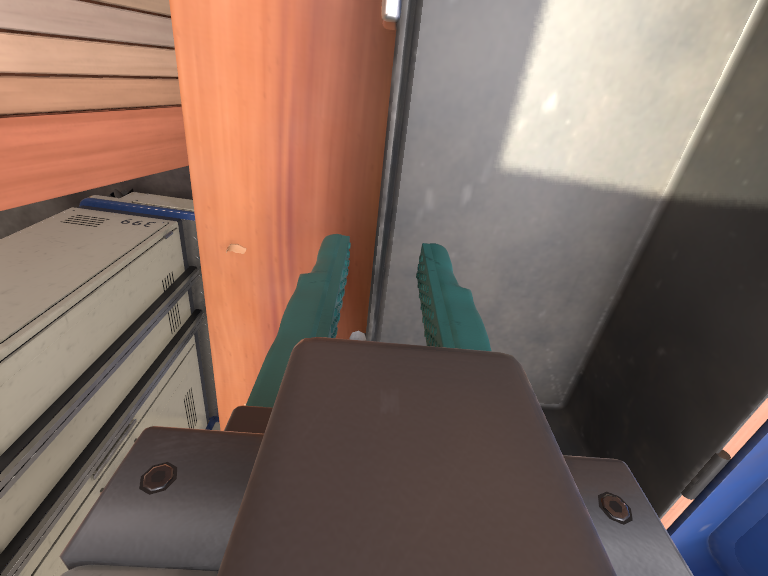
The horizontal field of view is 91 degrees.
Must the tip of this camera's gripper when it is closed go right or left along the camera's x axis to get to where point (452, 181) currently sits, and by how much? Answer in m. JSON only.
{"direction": "right", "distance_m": 0.047}

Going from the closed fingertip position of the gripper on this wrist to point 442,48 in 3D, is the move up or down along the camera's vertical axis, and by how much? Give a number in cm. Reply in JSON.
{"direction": "up", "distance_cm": 12.4}

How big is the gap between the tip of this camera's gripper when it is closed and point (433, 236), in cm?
11.8

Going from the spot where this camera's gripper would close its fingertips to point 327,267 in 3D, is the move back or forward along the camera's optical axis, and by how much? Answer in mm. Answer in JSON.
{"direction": "back", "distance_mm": 34}

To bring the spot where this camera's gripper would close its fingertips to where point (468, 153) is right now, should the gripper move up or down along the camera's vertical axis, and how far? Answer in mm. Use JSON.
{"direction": "up", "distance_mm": 74}

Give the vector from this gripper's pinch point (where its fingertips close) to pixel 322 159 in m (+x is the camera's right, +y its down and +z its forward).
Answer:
(-0.042, -0.073, 0.087)

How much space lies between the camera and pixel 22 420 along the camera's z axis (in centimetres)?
54.7

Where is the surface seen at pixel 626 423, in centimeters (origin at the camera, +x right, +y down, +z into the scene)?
(18.2, 10.2, 28.3)

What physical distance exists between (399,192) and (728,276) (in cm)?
20.0

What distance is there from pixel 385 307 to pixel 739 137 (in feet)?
0.801

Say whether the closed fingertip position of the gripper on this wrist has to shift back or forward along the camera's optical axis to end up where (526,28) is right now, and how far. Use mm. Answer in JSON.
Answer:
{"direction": "forward", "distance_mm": 45}

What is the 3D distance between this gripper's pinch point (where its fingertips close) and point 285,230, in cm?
13.8

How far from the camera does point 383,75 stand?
0.229 meters

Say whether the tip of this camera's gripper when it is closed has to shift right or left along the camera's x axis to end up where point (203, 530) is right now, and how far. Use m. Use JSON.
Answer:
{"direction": "left", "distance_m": 0.023}

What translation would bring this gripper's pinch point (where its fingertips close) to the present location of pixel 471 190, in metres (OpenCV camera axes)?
(0.060, -0.053, 0.092)

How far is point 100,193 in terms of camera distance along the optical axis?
1089 millimetres

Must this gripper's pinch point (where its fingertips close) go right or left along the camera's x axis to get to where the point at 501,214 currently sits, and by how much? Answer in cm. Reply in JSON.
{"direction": "right", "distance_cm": 8.3}

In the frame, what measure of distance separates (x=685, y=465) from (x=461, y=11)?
300 mm

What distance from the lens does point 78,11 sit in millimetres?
493

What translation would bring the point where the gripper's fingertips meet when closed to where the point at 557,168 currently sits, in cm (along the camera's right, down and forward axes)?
(11.6, -6.6, 8.4)
